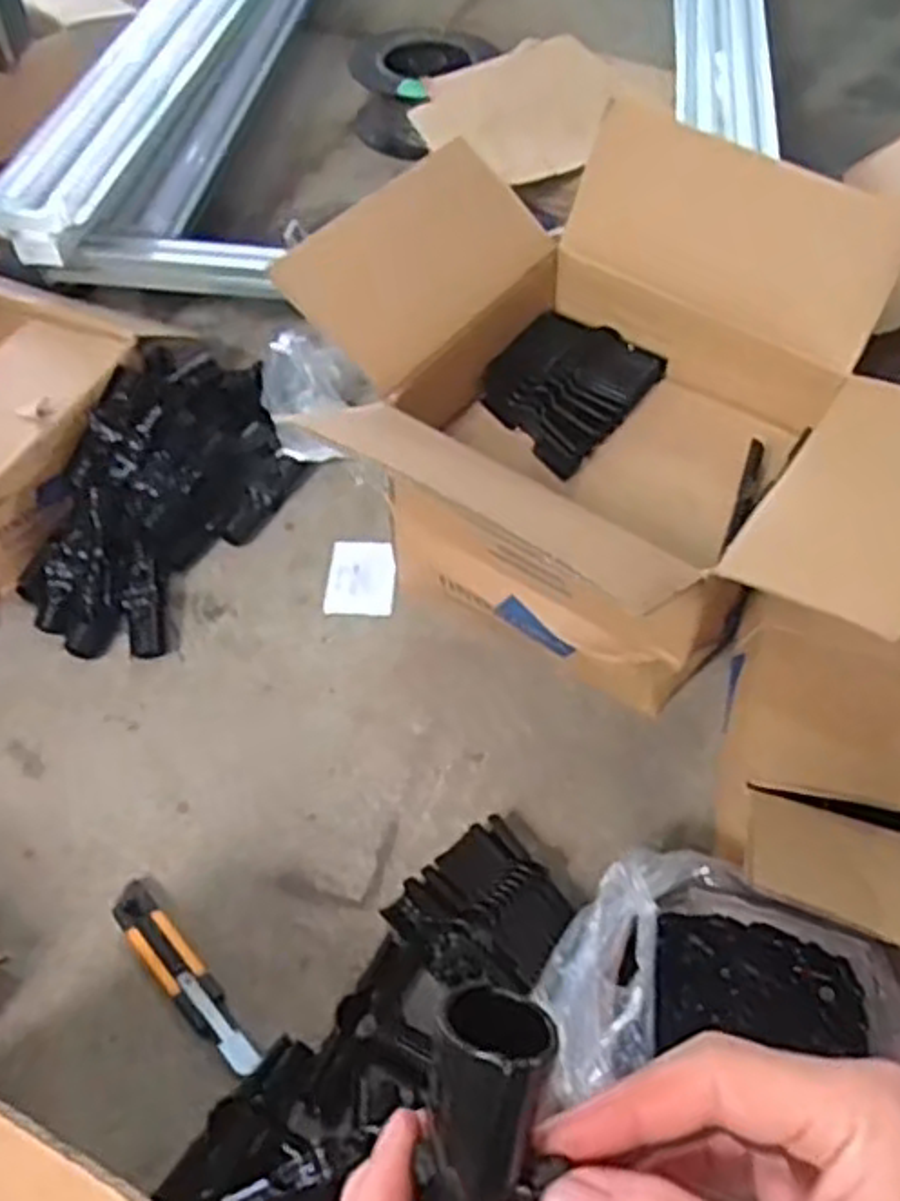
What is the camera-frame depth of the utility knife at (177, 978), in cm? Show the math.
Opposite edges: (123, 889), (250, 1075)
Actual size across the line of sight ≈ 17.5 cm
Size in pixels = sqrt((250 - 123)^2 + (1075 - 889)^2) = 225 px
Focal length ≈ 1020 px
Depth = focal length * actual size / size in pixels = 1020 * 17.5 / 225 = 79.3 cm
